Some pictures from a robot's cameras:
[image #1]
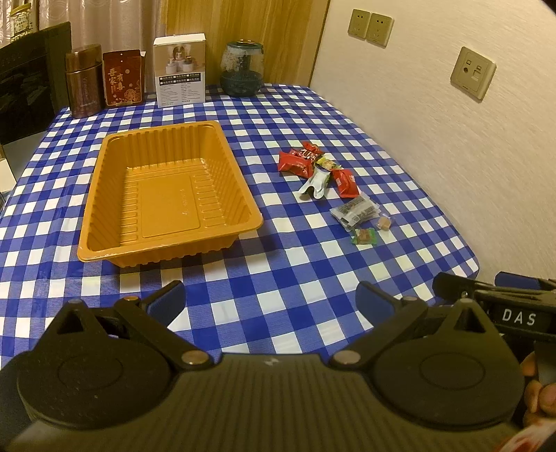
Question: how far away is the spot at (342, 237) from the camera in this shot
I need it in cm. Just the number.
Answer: 37.9

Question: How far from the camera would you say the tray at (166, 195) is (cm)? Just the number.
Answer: 38.7

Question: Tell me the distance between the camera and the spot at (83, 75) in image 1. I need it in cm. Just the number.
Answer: 45.6

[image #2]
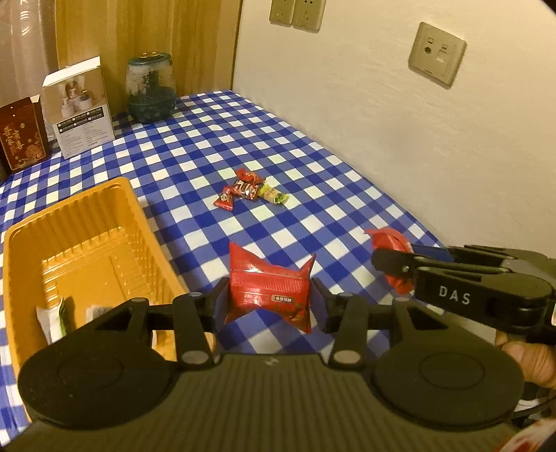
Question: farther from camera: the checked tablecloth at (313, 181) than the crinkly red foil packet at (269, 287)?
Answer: yes

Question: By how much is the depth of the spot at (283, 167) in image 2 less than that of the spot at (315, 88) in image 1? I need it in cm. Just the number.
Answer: 35.0

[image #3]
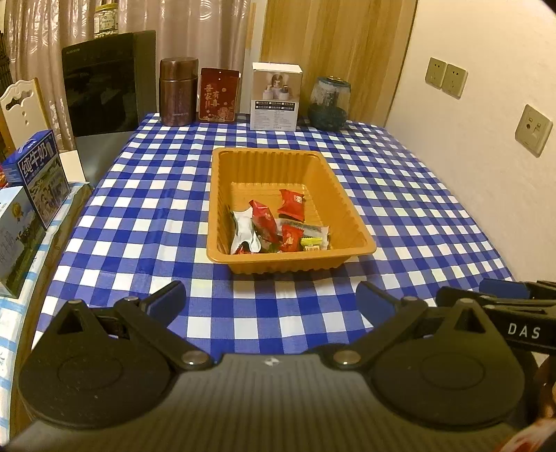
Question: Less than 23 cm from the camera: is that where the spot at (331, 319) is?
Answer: no

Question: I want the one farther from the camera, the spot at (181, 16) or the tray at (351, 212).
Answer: spot at (181, 16)

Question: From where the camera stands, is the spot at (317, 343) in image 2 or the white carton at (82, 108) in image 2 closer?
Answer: spot at (317, 343) in image 2

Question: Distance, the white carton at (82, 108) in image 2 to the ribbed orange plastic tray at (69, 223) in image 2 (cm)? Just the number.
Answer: 27.7

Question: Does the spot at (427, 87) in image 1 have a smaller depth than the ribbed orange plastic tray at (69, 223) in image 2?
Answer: no

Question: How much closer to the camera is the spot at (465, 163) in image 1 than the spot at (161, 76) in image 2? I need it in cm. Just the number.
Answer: 9.1

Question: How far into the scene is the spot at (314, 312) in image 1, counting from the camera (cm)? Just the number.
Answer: 28.9

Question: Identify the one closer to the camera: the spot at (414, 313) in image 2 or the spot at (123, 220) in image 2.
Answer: spot at (414, 313) in image 2

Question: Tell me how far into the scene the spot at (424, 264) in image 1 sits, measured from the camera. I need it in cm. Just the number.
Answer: 36.3

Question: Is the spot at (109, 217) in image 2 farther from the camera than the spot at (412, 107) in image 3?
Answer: no

